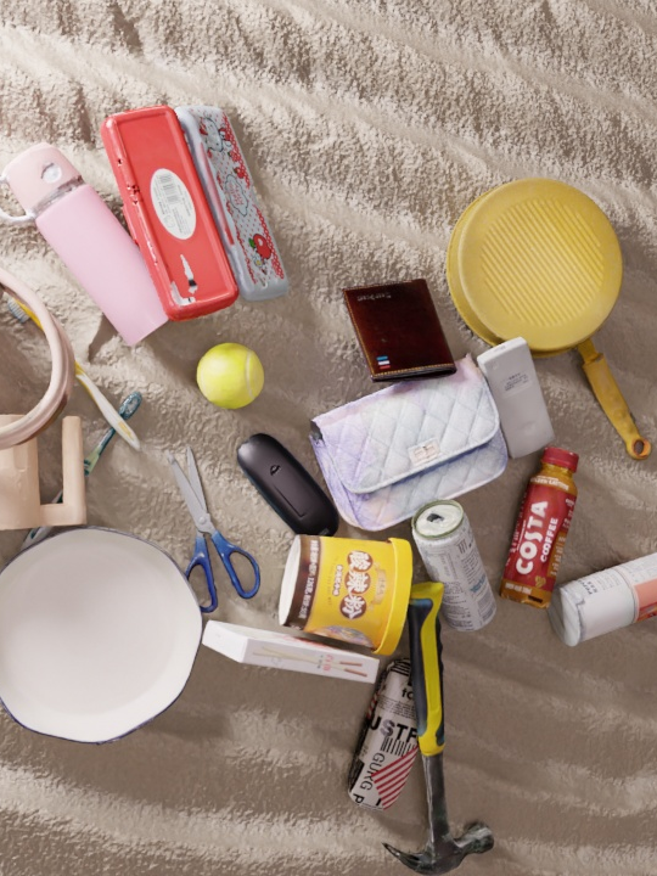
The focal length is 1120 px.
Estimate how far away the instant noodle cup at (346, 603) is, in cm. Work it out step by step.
Opposite edges: (280, 595), (411, 595)
Actual span parallel to the image plane ≈ 13.2 cm
Span in the image = 411 - 280 = 131 px
Depth = focal length * actual span / span in the image = 1120 * 13.2 / 131 = 112.9 cm
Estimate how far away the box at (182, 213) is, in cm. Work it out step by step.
Opposite edges: (147, 107), (222, 310)
Actual span parallel to the image plane ≈ 20.9 cm
Span in the image = sqrt((222 - 147)^2 + (310 - 107)^2) = 216 px
Depth = focal length * actual span / span in the image = 1120 * 20.9 / 216 = 108.4 cm
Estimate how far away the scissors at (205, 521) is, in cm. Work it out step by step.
Opposite edges: (173, 455), (242, 598)
Actual span parallel to the image plane ≈ 16.1 cm
Span in the image = sqrt((242 - 173)^2 + (598 - 455)^2) = 159 px
Depth = focal length * actual span / span in the image = 1120 * 16.1 / 159 = 113.4 cm
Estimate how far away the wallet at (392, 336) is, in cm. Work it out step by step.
Opposite edges: (383, 283), (416, 379)
Actual span parallel to the image plane ≈ 10.5 cm
Span in the image = sqrt((416 - 383)^2 + (379 - 283)^2) = 102 px
Depth = focal length * actual span / span in the image = 1120 * 10.5 / 102 = 115.3 cm
